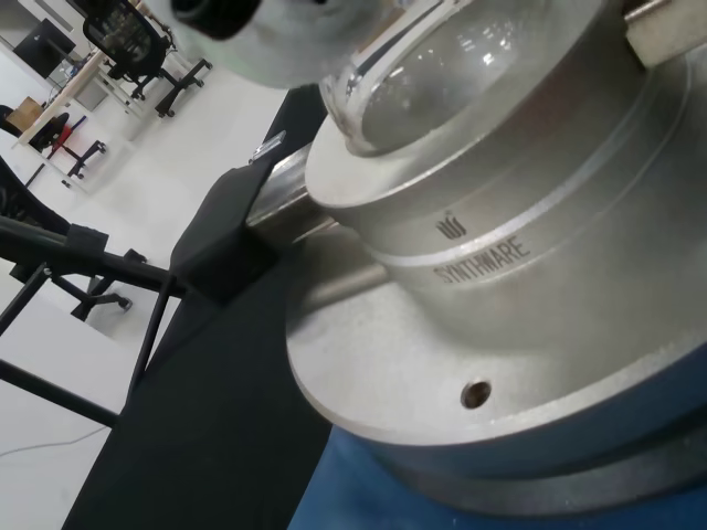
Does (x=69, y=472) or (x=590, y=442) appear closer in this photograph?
(x=590, y=442)

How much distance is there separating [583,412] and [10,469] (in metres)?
1.972

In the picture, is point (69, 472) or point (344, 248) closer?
point (344, 248)

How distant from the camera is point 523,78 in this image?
111 millimetres

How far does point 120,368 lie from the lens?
212.2cm

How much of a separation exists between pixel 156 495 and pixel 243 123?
323.2 centimetres

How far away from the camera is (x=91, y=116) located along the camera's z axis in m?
5.553

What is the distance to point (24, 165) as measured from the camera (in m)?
5.454

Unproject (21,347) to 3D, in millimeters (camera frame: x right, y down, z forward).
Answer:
(-915, 222, 1861)

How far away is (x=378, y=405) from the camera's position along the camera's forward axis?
128 millimetres

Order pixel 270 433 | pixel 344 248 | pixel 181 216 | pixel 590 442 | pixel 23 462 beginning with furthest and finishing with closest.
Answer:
pixel 181 216, pixel 23 462, pixel 270 433, pixel 344 248, pixel 590 442

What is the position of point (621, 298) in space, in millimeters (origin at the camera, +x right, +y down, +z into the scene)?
(41, 5, 105)

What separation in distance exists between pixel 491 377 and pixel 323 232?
88 millimetres

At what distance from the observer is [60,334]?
6.543ft

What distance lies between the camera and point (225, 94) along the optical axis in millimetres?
4152

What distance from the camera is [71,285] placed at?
2.914 meters

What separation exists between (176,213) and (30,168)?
115.35 inches

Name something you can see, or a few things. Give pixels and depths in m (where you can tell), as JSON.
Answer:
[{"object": "glass bulb", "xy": [475, 77]}, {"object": "silver block", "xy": [519, 320], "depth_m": 0.117}]
